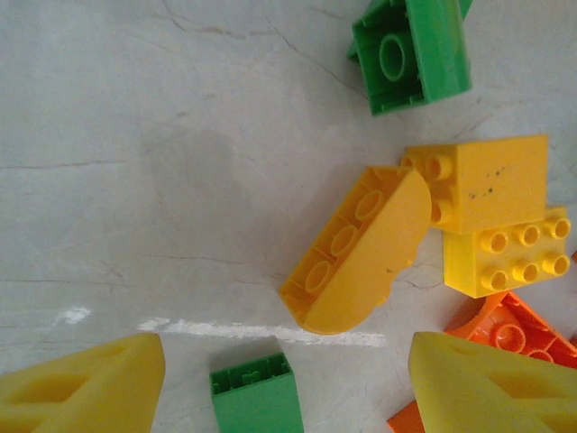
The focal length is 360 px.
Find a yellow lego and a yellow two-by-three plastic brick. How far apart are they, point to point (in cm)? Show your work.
Yellow lego: pixel (489, 184), depth ≈ 12.3 cm
Yellow two-by-three plastic brick: pixel (488, 262), depth ≈ 14.3 cm
Gap across the image ≈ 3.2 cm
Depth gap = 14.3 − 12.3 = 2.0 cm
Distance = √(gap across the image² + depth gap²) = √(3.2² + 2.0²) = 3.8 cm
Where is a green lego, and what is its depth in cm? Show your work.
Location: (255, 397)
Edges: (214, 406), (297, 391)
Apparent size = √((297 − 214)² + (406 − 391)²) = 84 px
Actual size ≈ 3.1 cm
Distance = focal length × actual size ÷ apparent size = 360 × 3.1 ÷ 84 = 13.3 cm
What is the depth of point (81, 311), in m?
0.12
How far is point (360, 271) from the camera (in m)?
0.12
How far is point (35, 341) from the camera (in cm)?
12.3
